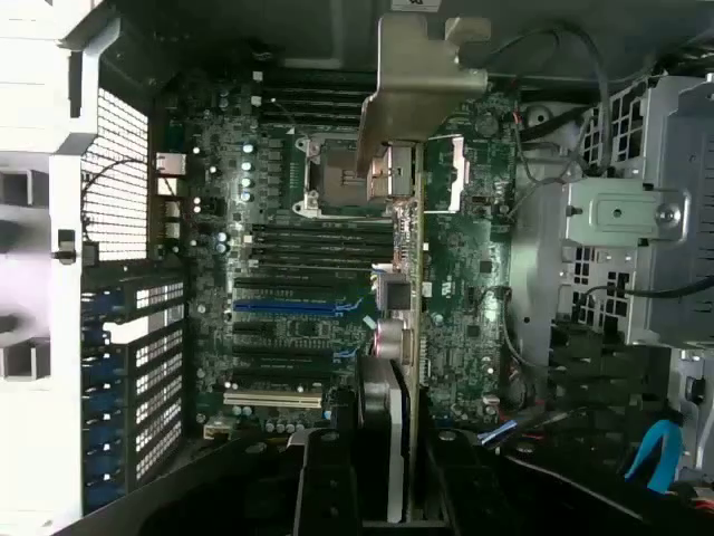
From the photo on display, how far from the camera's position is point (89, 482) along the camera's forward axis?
0.271 meters

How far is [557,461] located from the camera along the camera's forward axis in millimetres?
97

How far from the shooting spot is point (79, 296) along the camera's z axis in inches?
9.38

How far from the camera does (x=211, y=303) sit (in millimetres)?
387

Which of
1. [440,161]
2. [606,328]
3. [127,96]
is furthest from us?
[440,161]

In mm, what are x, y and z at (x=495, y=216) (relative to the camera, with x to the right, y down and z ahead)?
(122, -50, 383)

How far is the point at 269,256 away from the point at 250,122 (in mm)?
116

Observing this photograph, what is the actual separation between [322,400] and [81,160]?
259 millimetres

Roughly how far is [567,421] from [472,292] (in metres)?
0.126

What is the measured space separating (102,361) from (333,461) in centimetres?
23.7

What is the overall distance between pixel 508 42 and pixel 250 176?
22.6cm

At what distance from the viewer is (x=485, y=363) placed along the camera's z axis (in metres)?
0.392

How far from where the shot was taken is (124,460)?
0.286 metres

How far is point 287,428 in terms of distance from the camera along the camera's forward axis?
0.390 m

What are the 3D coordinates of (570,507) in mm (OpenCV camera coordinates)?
(44, 48, 89)

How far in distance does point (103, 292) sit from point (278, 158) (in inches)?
6.97

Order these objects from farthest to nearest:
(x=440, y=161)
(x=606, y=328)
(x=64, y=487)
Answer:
(x=440, y=161), (x=606, y=328), (x=64, y=487)

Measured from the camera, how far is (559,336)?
1.125 feet

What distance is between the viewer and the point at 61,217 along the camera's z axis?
23.5cm

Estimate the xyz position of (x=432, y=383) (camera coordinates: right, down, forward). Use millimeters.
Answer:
(68, 98, 393)

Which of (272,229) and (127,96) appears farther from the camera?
(272,229)

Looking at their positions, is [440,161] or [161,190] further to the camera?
[440,161]
